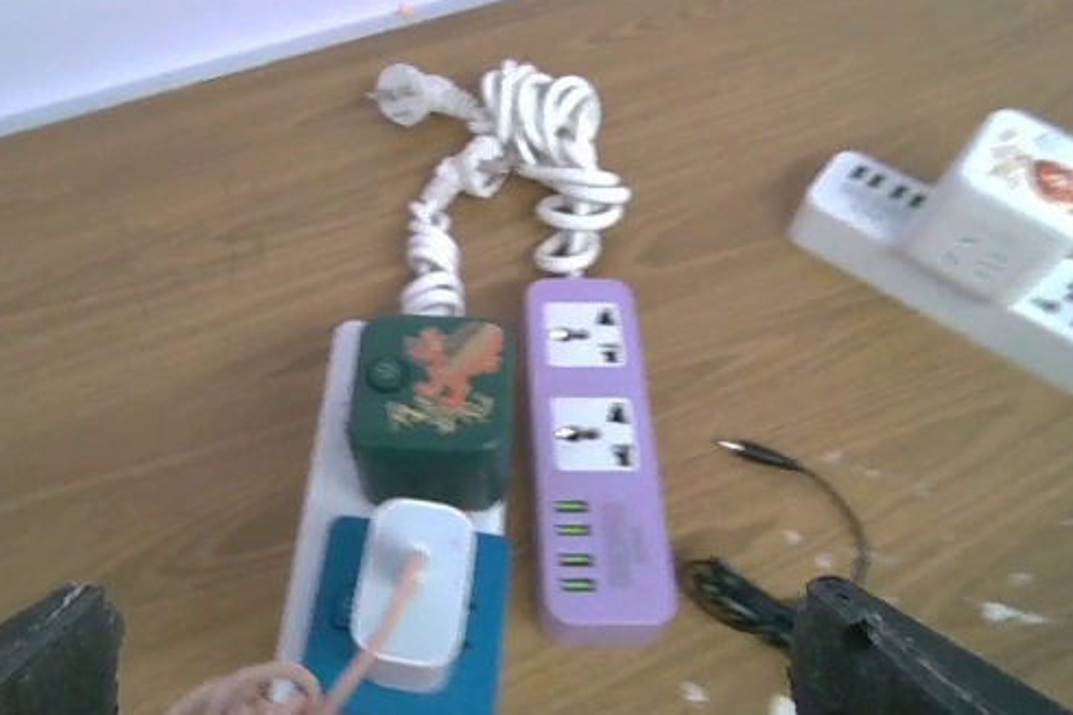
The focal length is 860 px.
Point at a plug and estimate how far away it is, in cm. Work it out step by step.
Location: (1019, 202)
Opposite edges: (966, 291), (1060, 131)
Apparent size = sqrt((1060 - 966)^2 + (291 - 131)^2) = 186 px
Real size: about 7.7 cm
Depth = focal length * real size / apparent size = 860 * 7.7 / 186 = 35.6 cm
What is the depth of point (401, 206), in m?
0.466
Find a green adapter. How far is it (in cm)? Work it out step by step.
Location: (435, 377)
Opposite edges: (351, 407), (512, 416)
Apparent size = sqrt((512 - 351)^2 + (416 - 407)^2) = 161 px
Real size: about 5.6 cm
Depth = focal length * real size / apparent size = 860 * 5.6 / 161 = 29.9 cm
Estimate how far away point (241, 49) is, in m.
0.545
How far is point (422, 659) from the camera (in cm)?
21.1
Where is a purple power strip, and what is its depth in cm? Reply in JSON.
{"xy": [606, 569], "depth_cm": 32.5}
